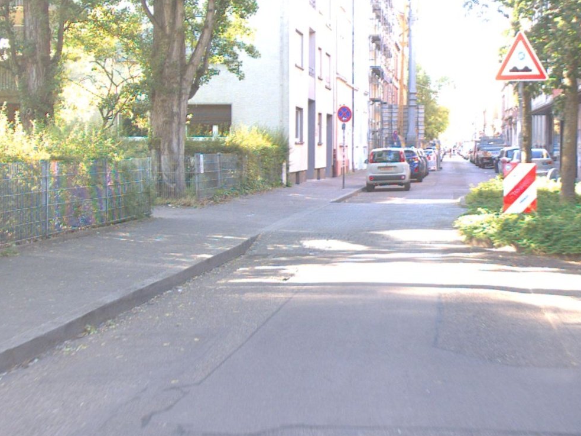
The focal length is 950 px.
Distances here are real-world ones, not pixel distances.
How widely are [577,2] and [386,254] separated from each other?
14.9ft

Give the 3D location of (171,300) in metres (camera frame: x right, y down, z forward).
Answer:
(-1.29, 0.86, 10.76)

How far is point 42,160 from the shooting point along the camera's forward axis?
14095 mm

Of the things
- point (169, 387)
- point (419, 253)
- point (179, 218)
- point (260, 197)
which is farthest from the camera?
point (260, 197)

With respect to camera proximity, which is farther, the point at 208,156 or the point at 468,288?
the point at 208,156

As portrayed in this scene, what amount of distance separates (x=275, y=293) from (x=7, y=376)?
397cm

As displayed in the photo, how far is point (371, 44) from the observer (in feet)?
217

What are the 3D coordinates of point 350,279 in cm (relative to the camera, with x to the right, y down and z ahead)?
(73, 71, 1160)

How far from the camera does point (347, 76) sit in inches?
2091

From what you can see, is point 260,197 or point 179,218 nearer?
point 179,218

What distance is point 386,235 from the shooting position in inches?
645

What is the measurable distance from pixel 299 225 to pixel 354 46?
37973 mm

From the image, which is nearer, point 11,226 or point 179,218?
point 11,226

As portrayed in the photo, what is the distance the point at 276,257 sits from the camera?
1494 centimetres

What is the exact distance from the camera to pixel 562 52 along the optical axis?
14.0m

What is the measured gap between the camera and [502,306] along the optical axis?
9.30m

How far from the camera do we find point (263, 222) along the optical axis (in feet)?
63.3

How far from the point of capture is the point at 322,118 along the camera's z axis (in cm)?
4300

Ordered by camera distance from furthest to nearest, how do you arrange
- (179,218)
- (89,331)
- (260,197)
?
(260,197) → (179,218) → (89,331)

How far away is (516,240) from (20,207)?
7117 mm

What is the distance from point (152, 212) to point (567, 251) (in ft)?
28.5

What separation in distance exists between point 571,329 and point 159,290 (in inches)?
186

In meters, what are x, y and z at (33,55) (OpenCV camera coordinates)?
(-6.42, -3.90, 24.62)
